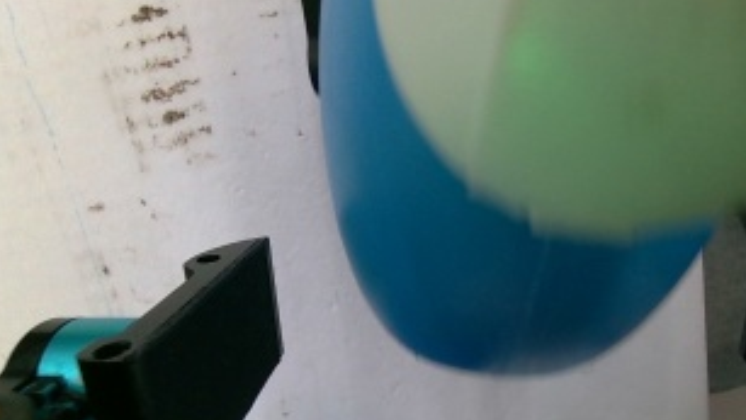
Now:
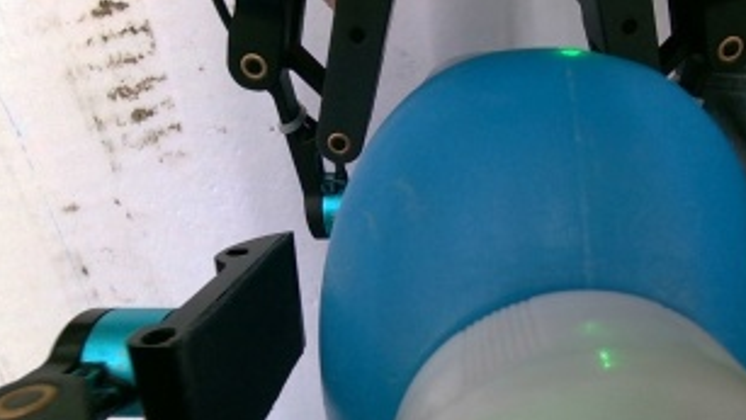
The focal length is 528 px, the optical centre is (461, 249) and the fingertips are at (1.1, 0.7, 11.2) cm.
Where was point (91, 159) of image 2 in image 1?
[120, 159]
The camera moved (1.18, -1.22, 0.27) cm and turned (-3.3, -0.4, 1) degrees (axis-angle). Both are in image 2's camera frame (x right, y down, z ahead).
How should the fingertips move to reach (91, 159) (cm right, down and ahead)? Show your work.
In image 1: (120, 159)
Lens distortion: small
With the camera's turn undone = (120, 159) rotated by (3.3, 0.4, -1) degrees = (120, 134)
Parallax in x = 120 − 91 = 29 px
Pixels from centre = 120 − 461 = -341 px
Depth = (focal length × move right − pixels from centre × move ahead) / parallax = (528 × 1.18 − (-341) × 0.27) / 29 = (623.04 − (-92.07)) / 29 = 715.11 / 29 = 24.7 cm
Right of the camera ≈ -17.5 cm
Down from the camera ≈ -4.3 cm
Offset = (right, down, depth) − fingertips = (-17.5, -4.3, 24.7) − (1.1, 0.7, 11.2) = (-18.6, -5.0, 13.5) cm
Is that point where the fingertips would close? no
